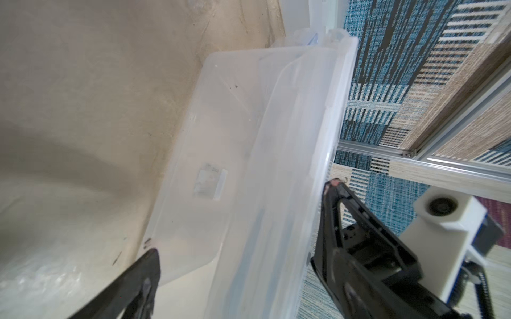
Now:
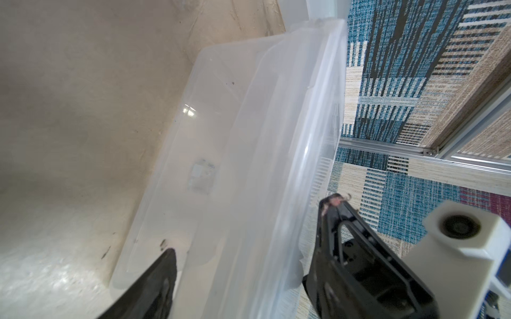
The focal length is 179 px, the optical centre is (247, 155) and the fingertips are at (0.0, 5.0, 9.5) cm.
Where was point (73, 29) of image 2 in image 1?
[95, 30]
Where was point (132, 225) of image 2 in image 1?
[146, 230]
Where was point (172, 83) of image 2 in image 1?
[183, 86]
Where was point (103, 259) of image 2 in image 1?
[114, 265]
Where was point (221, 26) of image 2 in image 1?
[230, 29]
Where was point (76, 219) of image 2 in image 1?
[90, 226]
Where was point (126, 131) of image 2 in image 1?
[140, 135]
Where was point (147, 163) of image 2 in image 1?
[159, 167]
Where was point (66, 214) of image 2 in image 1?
[80, 221]
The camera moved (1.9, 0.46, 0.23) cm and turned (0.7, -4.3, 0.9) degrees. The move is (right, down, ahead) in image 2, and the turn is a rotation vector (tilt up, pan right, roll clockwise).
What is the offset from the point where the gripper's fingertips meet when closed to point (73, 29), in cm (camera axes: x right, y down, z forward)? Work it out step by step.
Match in image 1: (95, 30)
Lens distortion: small
Without the rotation = (95, 30) rotated by (-0.7, 4.3, -0.9) degrees = (116, 42)
Parallax in x = 116 − 73 = 43 px
Pixels from centre = 116 − 247 = -131 px
Depth = (focal length × move right − pixels from centre × move ahead) / parallax = (179 × 1.9 − (-131) × 0.23) / 43 = (340.1 − (-30.13)) / 43 = 370.23 / 43 = 8.6 cm
Right of the camera ≈ -8.4 cm
Down from the camera ≈ -5.7 cm
Offset = (right, down, depth) − fingertips = (-8.4, -5.7, 8.6) − (0.0, 5.0, 9.5) = (-8.4, -10.7, -0.9) cm
Is that point where the fingertips would close? no
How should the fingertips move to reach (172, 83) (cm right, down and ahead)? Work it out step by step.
Match in image 1: (183, 86)
Lens distortion: small
Without the rotation = (183, 86) rotated by (-0.7, 4.3, -0.9) degrees = (197, 91)
Parallax in x = 197 − 172 = 25 px
Pixels from centre = 197 − 247 = -50 px
Depth = (focal length × move right − pixels from centre × move ahead) / parallax = (179 × 1.9 − (-50) × 0.23) / 25 = (340.1 − (-11.5)) / 25 = 351.6 / 25 = 14.1 cm
Right of the camera ≈ -5.9 cm
Down from the camera ≈ -5.3 cm
Offset = (right, down, depth) − fingertips = (-5.9, -5.3, 14.1) − (0.0, 5.0, 9.5) = (-5.9, -10.3, 4.6) cm
Is that point where the fingertips would close? no
